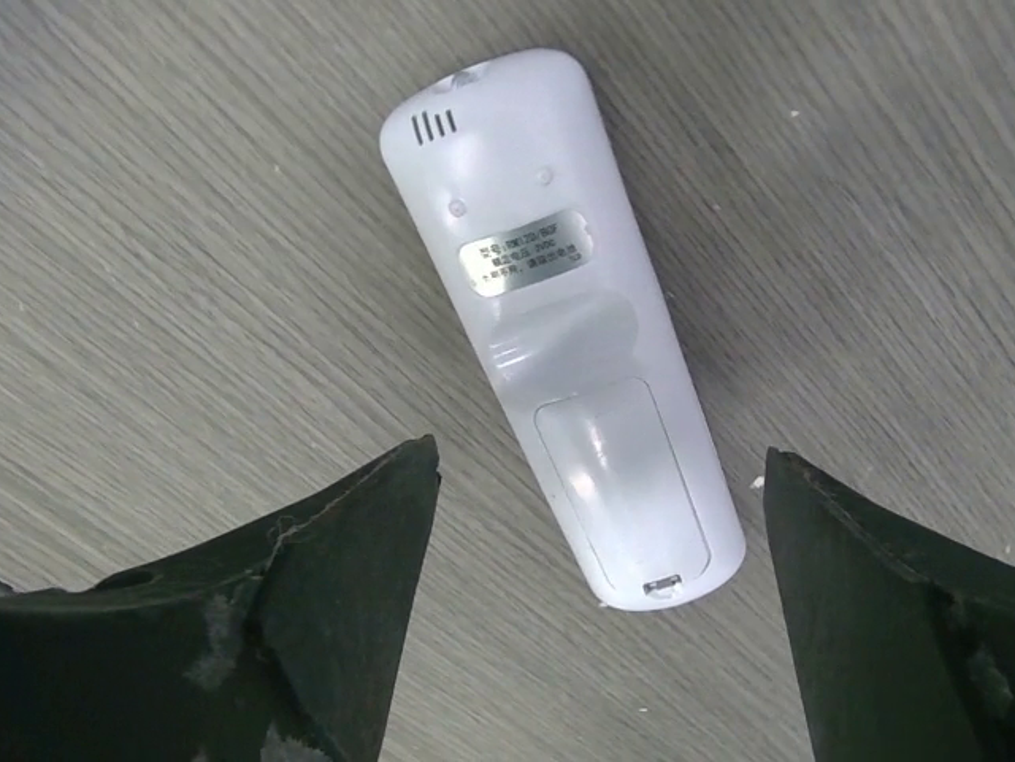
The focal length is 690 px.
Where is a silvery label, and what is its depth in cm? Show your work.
Position in the image: (511, 261)
Opposite edges: (467, 275), (587, 234)
Size in the image = sqrt((587 - 467)^2 + (275 - 234)^2) = 127 px
Real size ≈ 2.6 cm
Depth = focal length * real size / size in the image = 690 * 2.6 / 127 = 14.1 cm
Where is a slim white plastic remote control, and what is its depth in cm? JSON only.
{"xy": [497, 150], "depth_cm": 13.3}
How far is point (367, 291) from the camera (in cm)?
16.6
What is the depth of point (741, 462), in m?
0.189
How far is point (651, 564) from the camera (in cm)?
17.6
